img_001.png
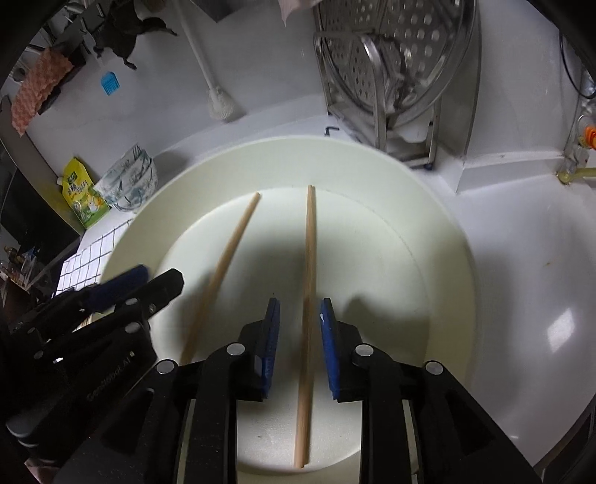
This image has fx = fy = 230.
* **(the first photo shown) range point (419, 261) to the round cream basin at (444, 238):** 4 cm
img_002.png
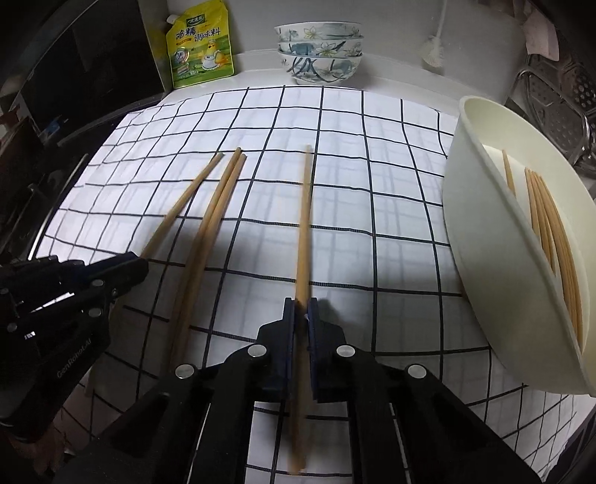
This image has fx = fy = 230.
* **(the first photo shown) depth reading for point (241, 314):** 17 cm
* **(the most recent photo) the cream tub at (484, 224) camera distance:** 9 cm
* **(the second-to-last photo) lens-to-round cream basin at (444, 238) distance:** 12 cm
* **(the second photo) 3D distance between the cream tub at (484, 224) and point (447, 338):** 8 cm
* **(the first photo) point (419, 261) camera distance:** 16 cm
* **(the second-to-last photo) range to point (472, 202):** 20 cm
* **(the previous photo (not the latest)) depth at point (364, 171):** 17 cm
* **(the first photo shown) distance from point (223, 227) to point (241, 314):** 10 cm
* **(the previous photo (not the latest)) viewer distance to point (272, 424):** 12 cm
